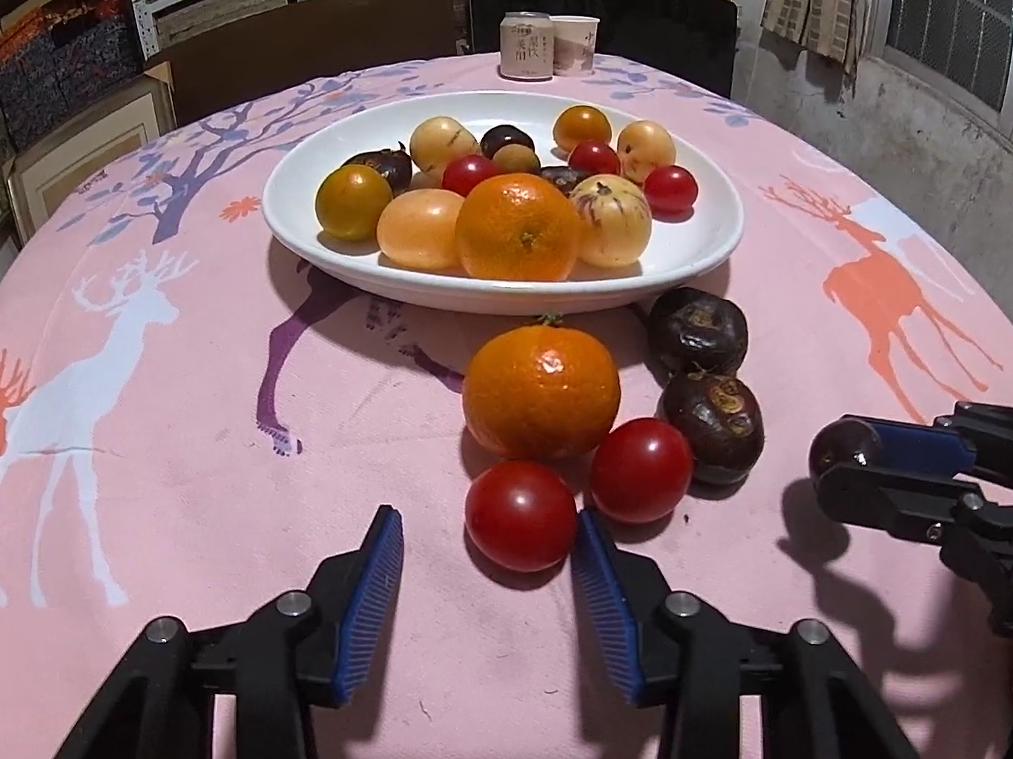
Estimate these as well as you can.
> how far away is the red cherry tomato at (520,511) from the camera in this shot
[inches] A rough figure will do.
4
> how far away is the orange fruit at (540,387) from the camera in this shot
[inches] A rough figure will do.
5
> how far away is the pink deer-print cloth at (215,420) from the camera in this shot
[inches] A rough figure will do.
6
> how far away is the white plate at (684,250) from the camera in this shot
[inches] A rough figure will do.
8
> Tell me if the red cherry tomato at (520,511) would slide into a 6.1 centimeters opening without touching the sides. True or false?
true
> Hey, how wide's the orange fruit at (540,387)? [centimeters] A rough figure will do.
4
